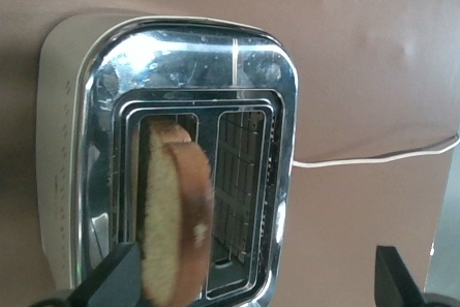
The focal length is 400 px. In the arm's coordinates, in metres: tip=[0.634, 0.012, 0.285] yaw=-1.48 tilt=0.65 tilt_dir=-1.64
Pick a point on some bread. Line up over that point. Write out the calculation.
Bread: at (174, 224)
Going straight down, the gripper lands at: (192, 198)
Error right in the image ≈ -0.009 m
Error up in the image ≈ -0.016 m
Image right, in the arm's axes = (cos(yaw), sin(yaw)) = (cos(-1.48), sin(-1.48)) = (0.091, -0.996)
Image up, in the arm's axes = (-sin(yaw), cos(yaw)) = (0.996, 0.091)
Move = error right × image right + error up × image up = -0.009 × (0.091, -0.996) + (-0.016) × (0.996, 0.091) = (-0.017, 0.008) m
Target = tip + move = (0.634, 0.012) + (-0.017, 0.008) = (0.617, 0.020) m
Distance to move = √((-0.017)² + 0.008²) = 0.019 m
Lined up already (within 0.02 m)? 0.019 < 0.02, so yes
